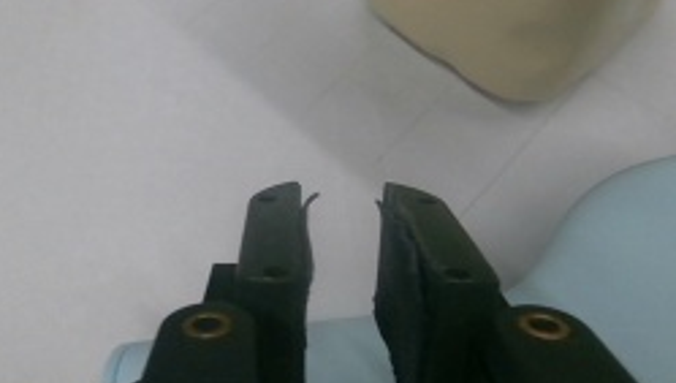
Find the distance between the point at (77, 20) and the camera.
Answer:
approximately 221 mm
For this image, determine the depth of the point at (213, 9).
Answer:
approximately 219 mm
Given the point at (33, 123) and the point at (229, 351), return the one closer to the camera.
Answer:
the point at (229, 351)
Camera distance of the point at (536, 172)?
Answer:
approximately 183 mm
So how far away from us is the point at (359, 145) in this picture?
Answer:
approximately 190 mm
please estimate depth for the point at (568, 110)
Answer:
approximately 191 mm
